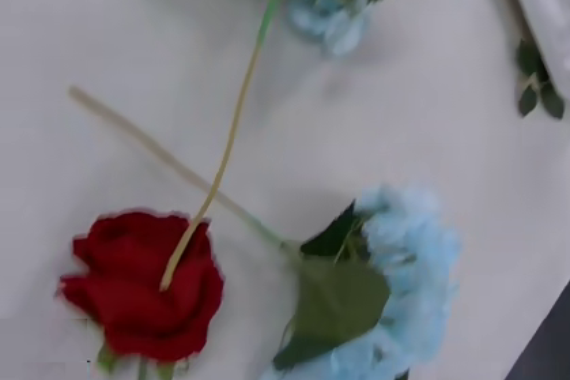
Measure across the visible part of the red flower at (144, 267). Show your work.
Actual size ≈ 7.1 cm
Opposite edges: (131, 354), (153, 214)
Apparent size = √((153 − 131)² + (354 − 214)²) = 142 px
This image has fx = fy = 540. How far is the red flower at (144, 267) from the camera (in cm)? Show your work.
Depth = focal length × actual size ÷ apparent size = 540 × 7.1 ÷ 142 = 27.0 cm
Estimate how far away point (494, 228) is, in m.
0.552
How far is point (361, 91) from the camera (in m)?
0.463
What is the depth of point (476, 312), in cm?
51.2
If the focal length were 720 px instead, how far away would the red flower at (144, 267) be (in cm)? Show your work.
Depth = focal length × actual size ÷ apparent size = 720 × 7.1 ÷ 142 = 36.0 cm
